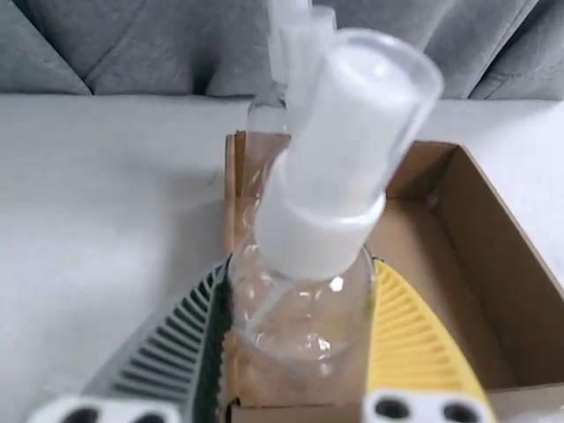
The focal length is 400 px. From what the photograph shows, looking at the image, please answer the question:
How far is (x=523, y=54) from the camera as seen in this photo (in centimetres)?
35.6

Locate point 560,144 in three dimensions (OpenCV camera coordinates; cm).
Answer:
(28.9, -7.1, 41.4)

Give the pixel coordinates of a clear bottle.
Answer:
(300, 300)

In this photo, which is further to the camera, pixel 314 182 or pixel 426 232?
pixel 426 232

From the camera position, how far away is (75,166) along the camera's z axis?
29.4 centimetres

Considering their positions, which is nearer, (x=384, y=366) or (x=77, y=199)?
(x=384, y=366)

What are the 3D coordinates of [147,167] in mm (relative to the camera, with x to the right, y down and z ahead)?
(-103, -34, 304)

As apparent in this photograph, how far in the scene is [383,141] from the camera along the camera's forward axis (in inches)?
2.82

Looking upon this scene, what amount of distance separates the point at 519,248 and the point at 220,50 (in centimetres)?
25.1

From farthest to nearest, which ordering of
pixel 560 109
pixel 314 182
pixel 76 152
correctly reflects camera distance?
pixel 560 109 → pixel 76 152 → pixel 314 182

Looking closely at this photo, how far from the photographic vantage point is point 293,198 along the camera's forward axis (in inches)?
3.39

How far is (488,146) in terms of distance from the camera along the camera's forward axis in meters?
0.39

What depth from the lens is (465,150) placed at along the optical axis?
25.9cm

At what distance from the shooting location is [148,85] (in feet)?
1.09

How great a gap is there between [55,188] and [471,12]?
13.48 inches

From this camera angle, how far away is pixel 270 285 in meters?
0.10

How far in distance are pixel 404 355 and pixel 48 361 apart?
0.570 ft
